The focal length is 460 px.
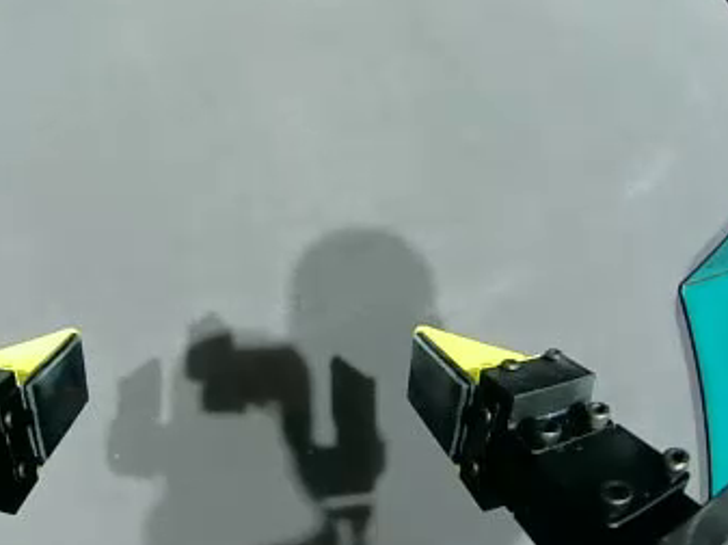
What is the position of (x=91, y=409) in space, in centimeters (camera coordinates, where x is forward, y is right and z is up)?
(20.3, -13.4, -7.9)

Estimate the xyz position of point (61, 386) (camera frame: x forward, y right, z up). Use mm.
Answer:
(85, -65, -29)

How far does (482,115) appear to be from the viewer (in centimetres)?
26.5

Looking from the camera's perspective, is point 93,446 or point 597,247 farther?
point 597,247

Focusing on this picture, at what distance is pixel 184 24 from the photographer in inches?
9.63

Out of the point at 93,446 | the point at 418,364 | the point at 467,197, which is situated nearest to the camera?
the point at 418,364

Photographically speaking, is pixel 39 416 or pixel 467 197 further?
pixel 467 197

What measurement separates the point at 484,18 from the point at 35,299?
0.340m

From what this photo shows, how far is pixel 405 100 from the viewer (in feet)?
0.848

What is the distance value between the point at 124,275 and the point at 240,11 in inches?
7.18

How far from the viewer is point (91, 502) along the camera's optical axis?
0.195 m

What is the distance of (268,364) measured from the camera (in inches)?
8.77

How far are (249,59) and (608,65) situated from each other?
0.269 m

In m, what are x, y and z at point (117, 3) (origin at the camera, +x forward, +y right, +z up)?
(0.240, -0.163, 0.182)

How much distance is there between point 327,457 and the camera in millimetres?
221

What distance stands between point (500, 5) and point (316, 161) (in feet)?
0.617

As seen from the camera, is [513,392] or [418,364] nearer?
[513,392]

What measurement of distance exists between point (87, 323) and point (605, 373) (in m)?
0.298

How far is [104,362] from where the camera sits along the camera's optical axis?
208 mm

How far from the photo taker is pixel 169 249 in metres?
0.223

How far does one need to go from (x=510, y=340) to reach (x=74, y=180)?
0.262 metres

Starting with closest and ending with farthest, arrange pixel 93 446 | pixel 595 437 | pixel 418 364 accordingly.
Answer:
pixel 595 437 < pixel 418 364 < pixel 93 446

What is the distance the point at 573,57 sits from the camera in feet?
0.943
